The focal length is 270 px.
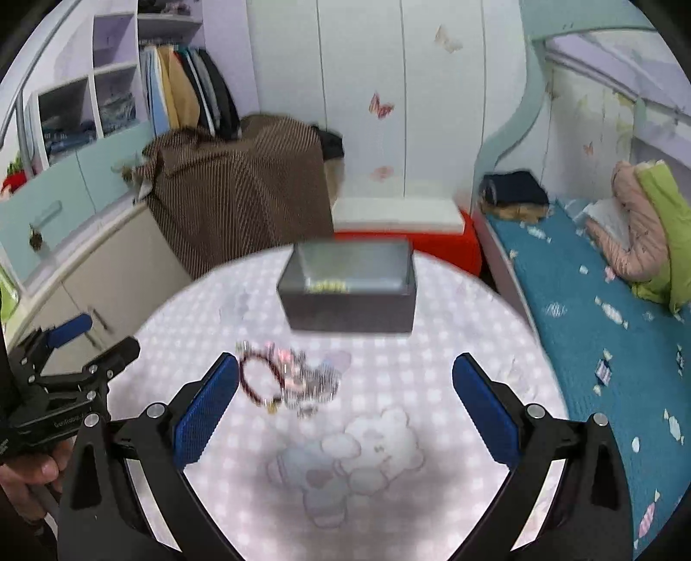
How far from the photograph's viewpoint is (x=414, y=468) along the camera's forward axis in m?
0.177

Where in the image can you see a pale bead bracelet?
(326, 286)

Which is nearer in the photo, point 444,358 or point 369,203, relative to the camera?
point 444,358

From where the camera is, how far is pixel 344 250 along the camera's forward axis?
1.102 ft

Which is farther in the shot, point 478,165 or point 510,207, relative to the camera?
point 478,165

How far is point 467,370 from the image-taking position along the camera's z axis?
0.092 metres

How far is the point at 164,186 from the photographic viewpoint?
2.308 ft

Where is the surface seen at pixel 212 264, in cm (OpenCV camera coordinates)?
(-48.8, -6.0, 89.4)

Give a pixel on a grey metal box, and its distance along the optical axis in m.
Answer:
(350,294), 0.259 m

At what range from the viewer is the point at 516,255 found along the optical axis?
0.836 meters

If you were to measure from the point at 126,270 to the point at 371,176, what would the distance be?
3.973 feet

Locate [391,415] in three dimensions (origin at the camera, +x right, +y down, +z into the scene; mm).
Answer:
(42, 124, 220)

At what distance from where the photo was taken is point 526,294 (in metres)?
0.705

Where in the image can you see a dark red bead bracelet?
[259,380]

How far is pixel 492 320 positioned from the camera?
0.290 m

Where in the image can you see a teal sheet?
(605, 302)

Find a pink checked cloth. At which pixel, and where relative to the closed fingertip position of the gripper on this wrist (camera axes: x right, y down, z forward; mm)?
(432, 376), offset (87, 59, 119)

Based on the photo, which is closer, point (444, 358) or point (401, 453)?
point (401, 453)

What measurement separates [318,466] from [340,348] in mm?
132

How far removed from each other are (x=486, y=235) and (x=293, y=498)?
1.226 meters

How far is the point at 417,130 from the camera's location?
113.4 cm

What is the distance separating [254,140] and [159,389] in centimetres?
71.3
